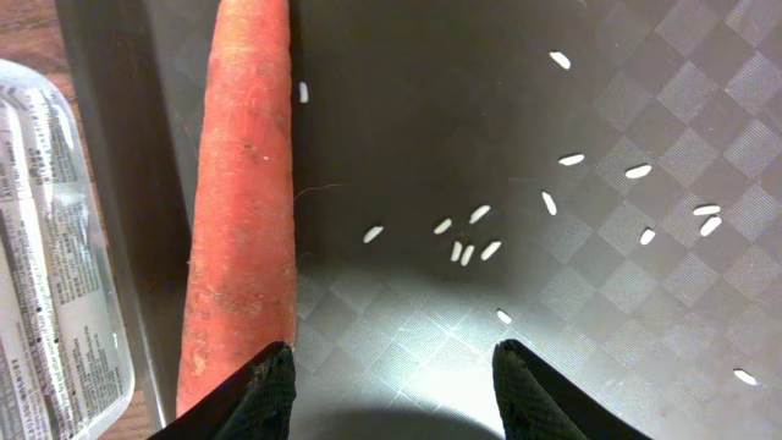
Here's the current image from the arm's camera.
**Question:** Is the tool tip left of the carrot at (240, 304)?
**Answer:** no

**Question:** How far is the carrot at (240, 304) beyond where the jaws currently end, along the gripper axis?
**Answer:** Roughly 0.6cm.

